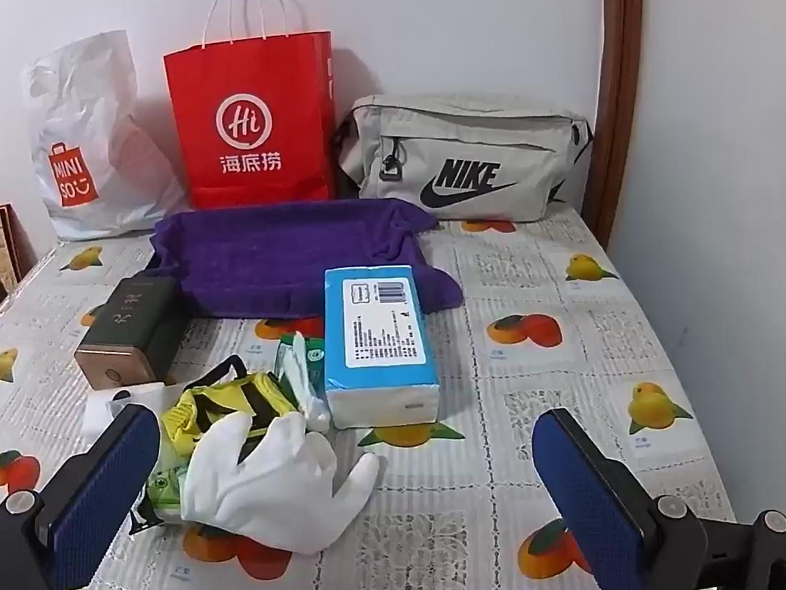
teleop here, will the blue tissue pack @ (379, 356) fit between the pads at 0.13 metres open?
Yes.
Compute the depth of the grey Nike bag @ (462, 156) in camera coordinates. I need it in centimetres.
59.1 centimetres.
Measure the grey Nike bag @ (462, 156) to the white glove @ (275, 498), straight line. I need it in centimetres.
50.4 centimetres.
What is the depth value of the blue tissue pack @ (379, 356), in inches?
13.8 inches.
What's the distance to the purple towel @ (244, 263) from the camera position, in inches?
22.5 inches.
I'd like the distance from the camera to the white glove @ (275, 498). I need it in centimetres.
26.8 centimetres.
